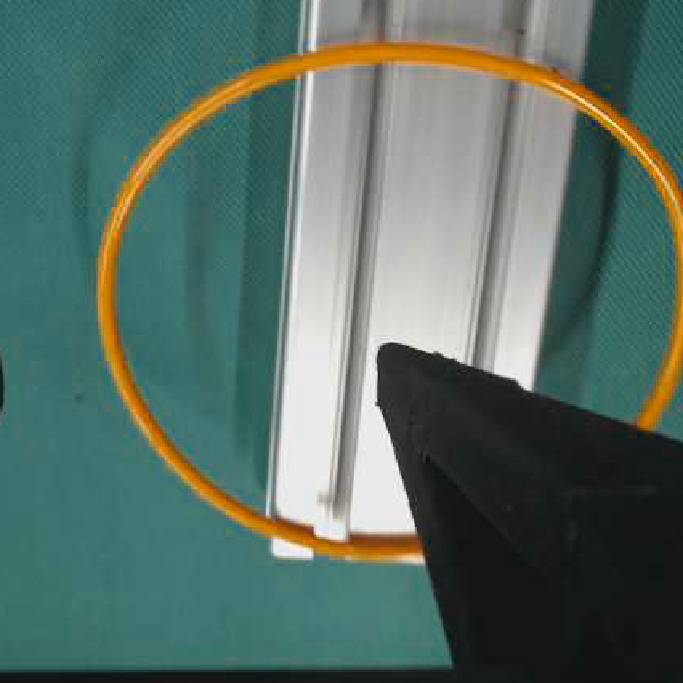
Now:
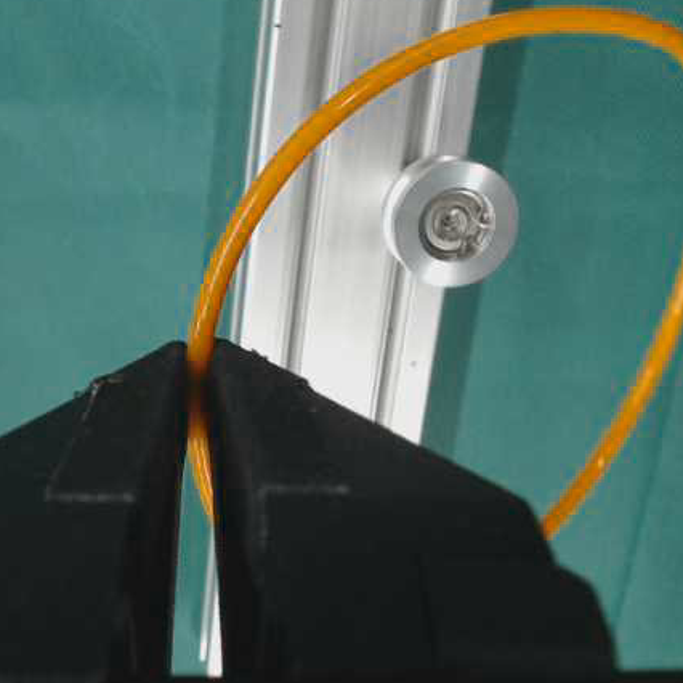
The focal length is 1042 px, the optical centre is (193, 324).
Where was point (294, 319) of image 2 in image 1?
[387, 19]
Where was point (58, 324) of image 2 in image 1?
[72, 59]
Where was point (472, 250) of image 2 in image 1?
out of view
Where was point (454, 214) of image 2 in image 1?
out of view
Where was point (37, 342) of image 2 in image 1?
[46, 84]
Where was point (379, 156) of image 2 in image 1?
out of view
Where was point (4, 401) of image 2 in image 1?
[5, 169]
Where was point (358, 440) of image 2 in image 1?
on the gripper
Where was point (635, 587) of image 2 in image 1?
out of view
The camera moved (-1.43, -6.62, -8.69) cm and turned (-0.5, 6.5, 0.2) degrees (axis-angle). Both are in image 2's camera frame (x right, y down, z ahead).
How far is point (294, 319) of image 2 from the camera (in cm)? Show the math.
Match in image 1: (387, 19)
Lens distortion: small
Without the rotation = (387, 19) rotated by (0.5, -6.5, -0.2) degrees = (266, 13)
Disparity in y = 13 − 319 = -306 px
Pixels from centre = 13 − 324 = -311 px
Depth = (focal length × move down − pixels from centre × move ahead) ÷ disparity = (1042 × (-6.62) − (-311) × (-8.69)) ÷ (-306) = (-6898.04 − 2702.59) ÷ (-306) = -9600.63 ÷ (-306) = 31.4 cm
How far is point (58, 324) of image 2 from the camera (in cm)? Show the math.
Match in image 1: (72, 59)
Lens distortion: small
Without the rotation = (72, 59) rotated by (0.5, -6.5, -0.2) degrees = (-51, 45)
Disparity in y = 45 − 324 = -279 px
Pixels from centre = 45 − 324 = -279 px
Depth = (focal length × move down − pixels from centre × move ahead) ÷ disparity = (1042 × (-6.62) − (-279) × (-8.69)) ÷ (-279) = (-6898.04 − 2424.51) ÷ (-279) = -9322.55 ÷ (-279) = 33.4 cm
